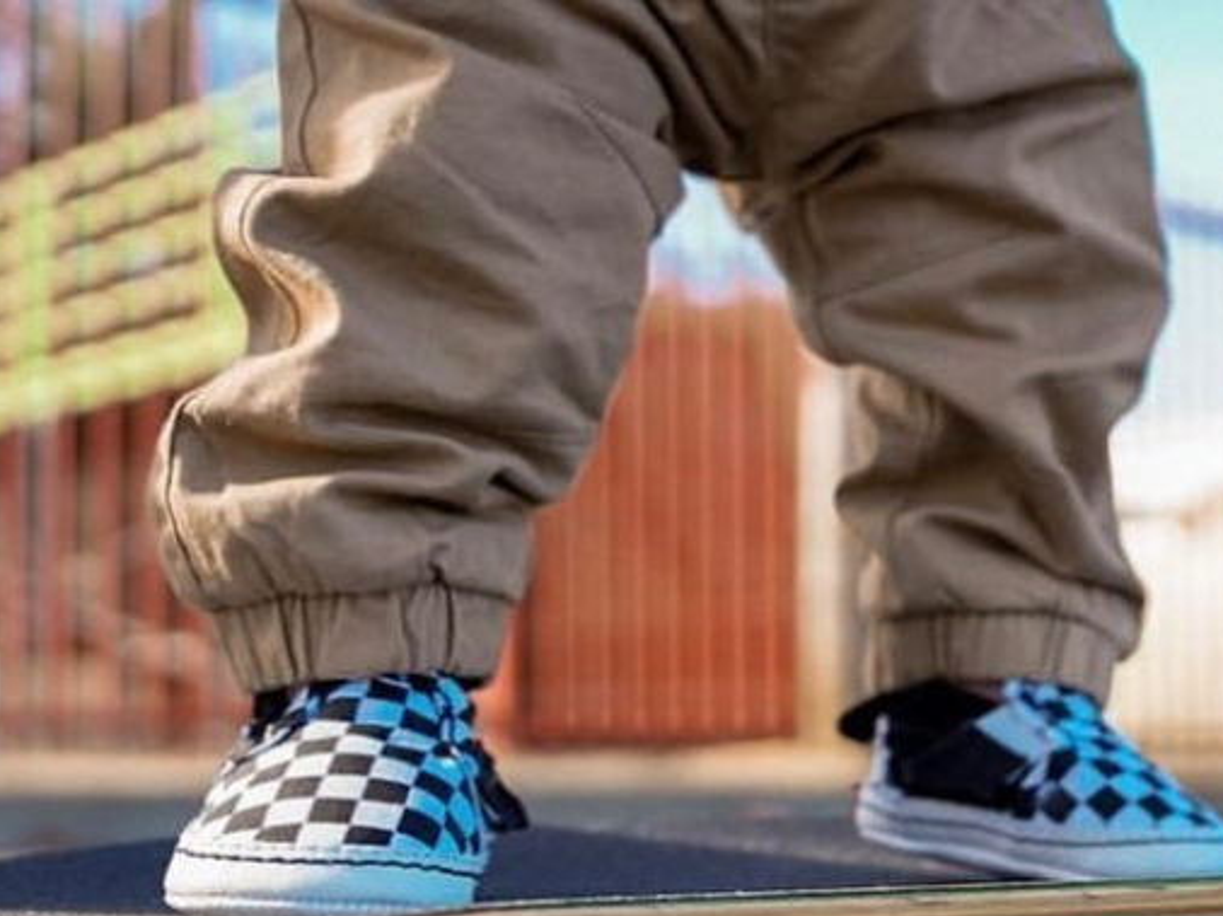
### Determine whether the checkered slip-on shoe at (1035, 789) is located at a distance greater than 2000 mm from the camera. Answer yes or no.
No.

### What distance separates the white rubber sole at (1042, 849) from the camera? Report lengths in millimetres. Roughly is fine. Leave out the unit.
804

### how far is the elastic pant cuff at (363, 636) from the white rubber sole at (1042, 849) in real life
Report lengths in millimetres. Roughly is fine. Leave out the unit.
153

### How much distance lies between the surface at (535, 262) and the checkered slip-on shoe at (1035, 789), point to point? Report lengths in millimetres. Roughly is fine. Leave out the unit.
151

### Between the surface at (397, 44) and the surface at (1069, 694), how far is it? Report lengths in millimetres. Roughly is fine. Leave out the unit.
203

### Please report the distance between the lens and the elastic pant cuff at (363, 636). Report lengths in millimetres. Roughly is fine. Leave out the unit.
734

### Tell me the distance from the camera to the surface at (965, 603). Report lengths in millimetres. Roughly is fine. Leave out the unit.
843

